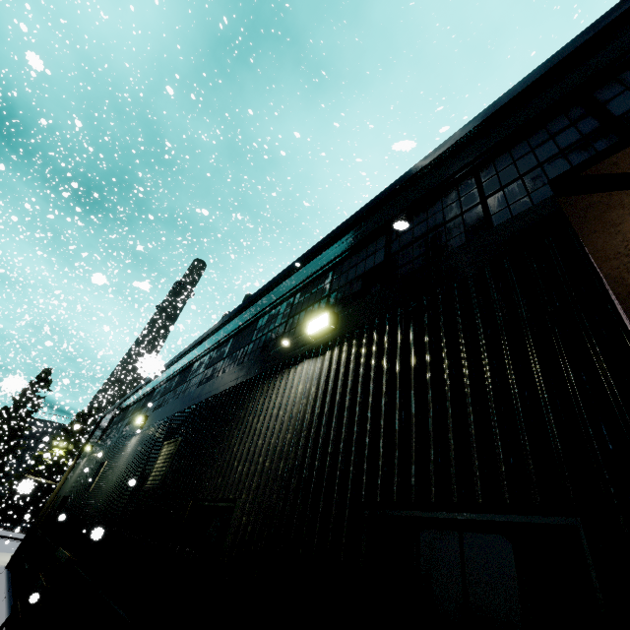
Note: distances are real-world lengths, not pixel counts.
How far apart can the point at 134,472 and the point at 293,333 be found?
6.18 meters

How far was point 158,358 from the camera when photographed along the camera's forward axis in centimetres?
220

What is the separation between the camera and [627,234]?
2350 millimetres

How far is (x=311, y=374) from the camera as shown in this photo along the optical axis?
4.23 m

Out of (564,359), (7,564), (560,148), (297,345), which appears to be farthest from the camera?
(7,564)

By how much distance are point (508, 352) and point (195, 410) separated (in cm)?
657

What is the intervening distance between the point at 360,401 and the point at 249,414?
2.39 m

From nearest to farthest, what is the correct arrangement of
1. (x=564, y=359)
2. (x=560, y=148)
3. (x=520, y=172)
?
(x=564, y=359) < (x=560, y=148) < (x=520, y=172)

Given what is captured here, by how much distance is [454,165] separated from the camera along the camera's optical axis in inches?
172

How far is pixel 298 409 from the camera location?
4020 mm

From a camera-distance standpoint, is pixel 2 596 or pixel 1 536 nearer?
pixel 2 596

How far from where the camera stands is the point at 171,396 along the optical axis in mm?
10180

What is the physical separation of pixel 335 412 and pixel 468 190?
3.26 metres

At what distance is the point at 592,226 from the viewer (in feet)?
7.72

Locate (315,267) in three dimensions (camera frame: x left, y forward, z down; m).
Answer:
(-0.01, 6.29, -0.95)

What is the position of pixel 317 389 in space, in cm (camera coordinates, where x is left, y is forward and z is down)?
(-3, 394, 93)

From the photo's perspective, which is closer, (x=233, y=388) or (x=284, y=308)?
(x=233, y=388)

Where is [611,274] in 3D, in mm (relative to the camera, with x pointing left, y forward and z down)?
(-2473, 2625, -340)

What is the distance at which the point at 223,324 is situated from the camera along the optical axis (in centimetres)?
923

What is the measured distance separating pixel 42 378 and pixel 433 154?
6450 centimetres

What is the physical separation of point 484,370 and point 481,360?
91 mm

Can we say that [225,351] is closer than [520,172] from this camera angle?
No

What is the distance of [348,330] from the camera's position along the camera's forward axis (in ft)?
13.5
